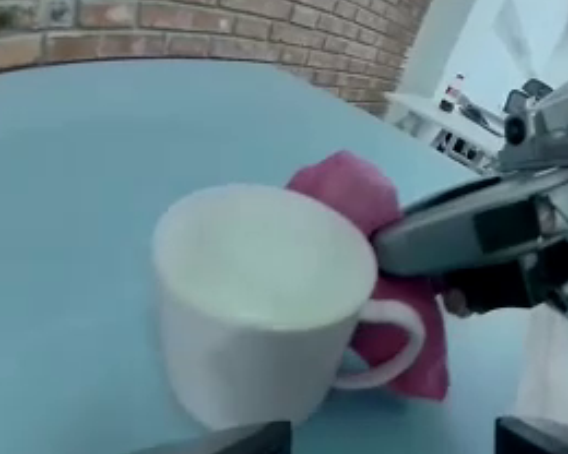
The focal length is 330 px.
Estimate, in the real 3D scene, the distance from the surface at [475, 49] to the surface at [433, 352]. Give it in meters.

It's about 1.740 m.

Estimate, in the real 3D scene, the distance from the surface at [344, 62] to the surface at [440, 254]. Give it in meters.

It's about 1.157 m.

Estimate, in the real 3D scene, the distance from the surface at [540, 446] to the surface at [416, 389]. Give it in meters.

It's about 0.104 m.

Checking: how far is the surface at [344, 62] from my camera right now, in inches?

43.9 in, roughly.

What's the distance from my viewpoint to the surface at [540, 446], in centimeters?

4.9 cm, roughly.

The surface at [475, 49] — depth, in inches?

About 52.9 in.

